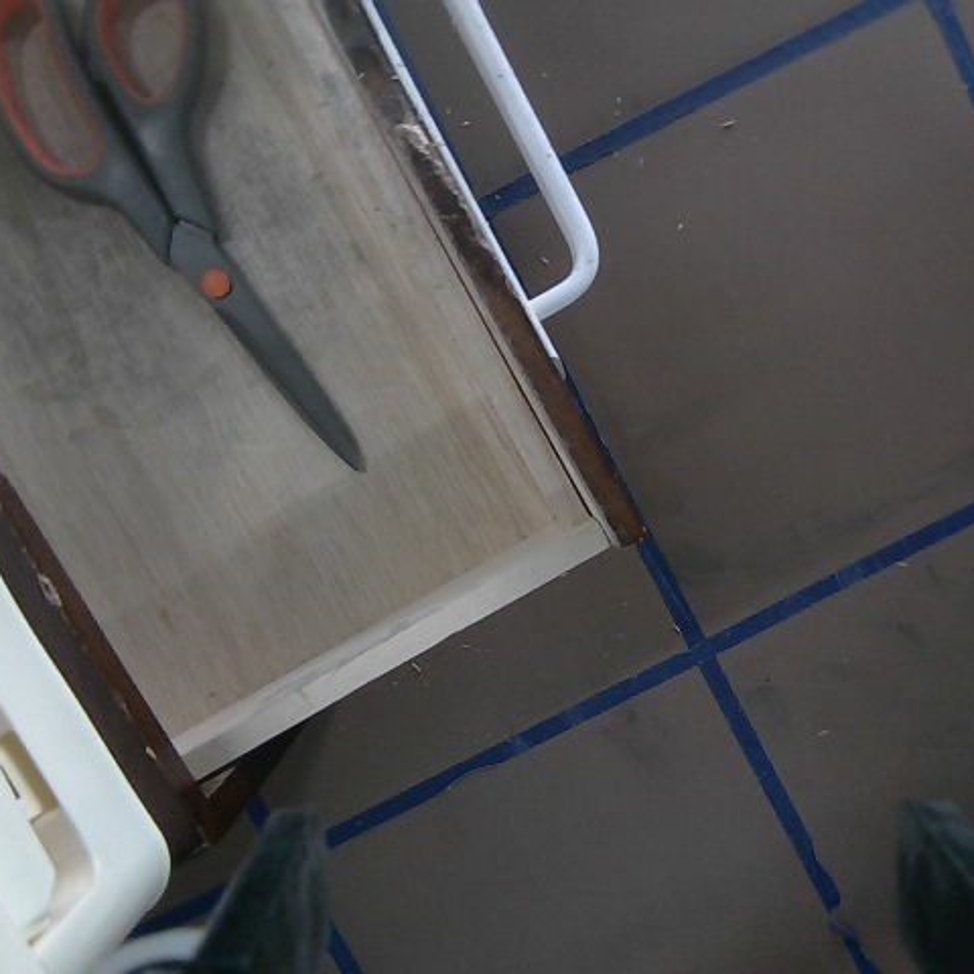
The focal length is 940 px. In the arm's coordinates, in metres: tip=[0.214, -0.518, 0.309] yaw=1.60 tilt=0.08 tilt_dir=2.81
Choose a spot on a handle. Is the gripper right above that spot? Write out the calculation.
Handle: at (63, 132)
Going straight down, the gripper lands at: (547, 586)
Gap right in the picture ≈ -0.169 m
Gap up in the picture ≈ 0.180 m
Picture right, in the arm's axes = (cos(yaw), sin(yaw)) = (cos(1.60), sin(1.60)) = (-0.029, 1.000)
Picture up, in the arm's axes = (-sin(yaw), cos(yaw)) = (-1.000, -0.029)
Move = gap right × picture right + gap up × picture up = -0.169 × (-0.029, 1.000) + 0.180 × (-1.000, -0.029) = (-0.175, -0.174) m
Target = tip + move = (0.214, -0.518) + (-0.175, -0.174) = (0.039, -0.692) m
Distance to move = √((-0.175)² + (-0.174)²) = 0.247 m
Lined up (within 0.02 m)? 0.247 ≥ 0.02, so no
